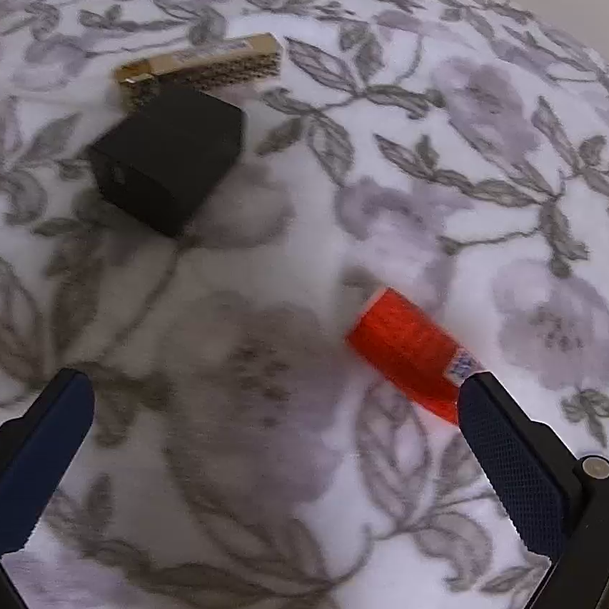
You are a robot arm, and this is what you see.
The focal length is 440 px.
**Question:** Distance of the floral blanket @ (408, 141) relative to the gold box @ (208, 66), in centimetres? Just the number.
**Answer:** 10.2

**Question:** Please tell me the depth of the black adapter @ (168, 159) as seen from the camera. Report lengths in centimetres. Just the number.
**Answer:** 14.8

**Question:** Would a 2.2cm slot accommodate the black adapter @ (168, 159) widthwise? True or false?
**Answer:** False

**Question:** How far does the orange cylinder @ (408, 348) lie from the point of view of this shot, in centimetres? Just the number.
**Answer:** 12.8

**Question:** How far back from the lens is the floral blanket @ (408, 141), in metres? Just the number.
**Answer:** 0.199

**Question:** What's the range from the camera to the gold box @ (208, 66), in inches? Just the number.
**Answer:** 7.7

